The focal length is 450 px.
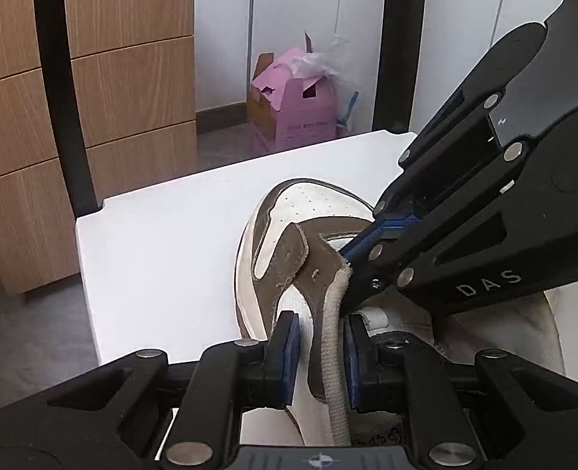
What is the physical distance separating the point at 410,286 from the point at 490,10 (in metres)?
0.573

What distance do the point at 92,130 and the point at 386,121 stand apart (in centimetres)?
43.2

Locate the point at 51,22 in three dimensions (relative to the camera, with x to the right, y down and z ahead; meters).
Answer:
(-0.161, -0.138, 0.243)

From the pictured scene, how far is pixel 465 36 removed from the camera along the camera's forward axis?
581 mm

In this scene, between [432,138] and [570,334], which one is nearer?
[432,138]

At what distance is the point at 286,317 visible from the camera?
13.4 cm

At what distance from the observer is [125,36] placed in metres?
0.560

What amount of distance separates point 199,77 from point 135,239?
95.4 cm

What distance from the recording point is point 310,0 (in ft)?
2.857

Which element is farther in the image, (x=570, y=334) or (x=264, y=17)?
(x=264, y=17)

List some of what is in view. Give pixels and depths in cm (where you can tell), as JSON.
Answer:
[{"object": "white chair seat", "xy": [147, 260], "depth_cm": 29.2}, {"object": "eyelet", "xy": [314, 275]}, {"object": "pink box", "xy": [293, 111], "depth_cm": 83.4}, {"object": "wooden drawer cabinet", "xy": [27, 105], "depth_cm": 53.5}]

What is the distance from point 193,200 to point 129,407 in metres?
0.282

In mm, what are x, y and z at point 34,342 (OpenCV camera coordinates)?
(-447, 190, 681)

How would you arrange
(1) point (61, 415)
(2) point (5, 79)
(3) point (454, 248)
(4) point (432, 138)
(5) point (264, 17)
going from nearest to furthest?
(1) point (61, 415)
(3) point (454, 248)
(4) point (432, 138)
(2) point (5, 79)
(5) point (264, 17)

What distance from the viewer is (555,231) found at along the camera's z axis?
0.088m

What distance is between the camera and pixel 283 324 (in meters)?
0.130

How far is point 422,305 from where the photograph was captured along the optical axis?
0.129 m

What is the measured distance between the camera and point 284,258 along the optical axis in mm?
187
